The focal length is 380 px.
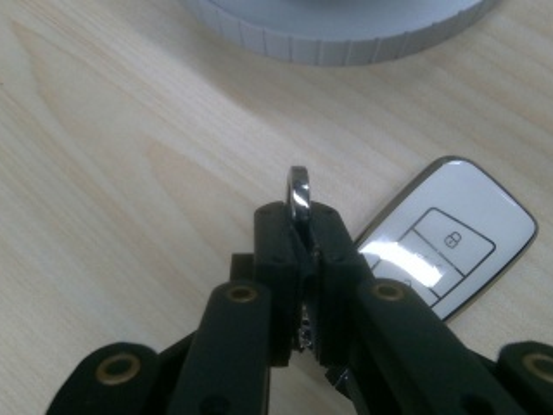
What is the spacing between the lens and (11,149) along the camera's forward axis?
15.1cm

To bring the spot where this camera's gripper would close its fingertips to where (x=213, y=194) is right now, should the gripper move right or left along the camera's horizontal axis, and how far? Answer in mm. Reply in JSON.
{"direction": "left", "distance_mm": 28}

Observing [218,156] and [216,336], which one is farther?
[218,156]

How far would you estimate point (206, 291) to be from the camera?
13.9 cm

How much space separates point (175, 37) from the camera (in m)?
0.156

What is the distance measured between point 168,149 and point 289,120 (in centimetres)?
5.0

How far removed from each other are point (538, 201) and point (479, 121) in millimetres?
36

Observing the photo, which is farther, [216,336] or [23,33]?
[23,33]

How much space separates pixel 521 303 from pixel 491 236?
25mm

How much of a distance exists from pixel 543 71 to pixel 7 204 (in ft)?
0.718

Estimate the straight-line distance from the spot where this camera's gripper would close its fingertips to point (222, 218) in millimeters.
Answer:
39

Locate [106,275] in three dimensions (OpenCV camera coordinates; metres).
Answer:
(-0.066, 0.026, 0.141)

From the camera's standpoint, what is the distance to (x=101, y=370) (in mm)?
54

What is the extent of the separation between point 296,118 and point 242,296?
0.308 ft

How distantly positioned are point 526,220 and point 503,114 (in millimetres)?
41

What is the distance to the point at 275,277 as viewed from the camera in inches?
3.07

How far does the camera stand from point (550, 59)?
0.494ft

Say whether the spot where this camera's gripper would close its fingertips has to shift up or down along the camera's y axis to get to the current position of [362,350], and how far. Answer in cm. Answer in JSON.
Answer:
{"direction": "down", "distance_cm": 2.0}

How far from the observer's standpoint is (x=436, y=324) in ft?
0.208

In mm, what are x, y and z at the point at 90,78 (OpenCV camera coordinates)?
(-79, -55, 155)

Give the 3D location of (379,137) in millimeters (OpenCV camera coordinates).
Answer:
(40, -27, 147)

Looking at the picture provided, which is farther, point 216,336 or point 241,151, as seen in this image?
point 241,151

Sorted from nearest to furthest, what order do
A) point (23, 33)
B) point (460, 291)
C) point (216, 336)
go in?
point (216, 336) < point (460, 291) < point (23, 33)

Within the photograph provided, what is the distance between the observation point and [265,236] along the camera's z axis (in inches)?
3.51

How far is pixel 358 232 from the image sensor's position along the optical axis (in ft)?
0.466

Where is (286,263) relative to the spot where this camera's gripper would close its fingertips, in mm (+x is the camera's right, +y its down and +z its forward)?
(-1, 5, -34)

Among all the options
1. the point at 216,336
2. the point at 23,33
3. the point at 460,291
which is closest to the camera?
the point at 216,336
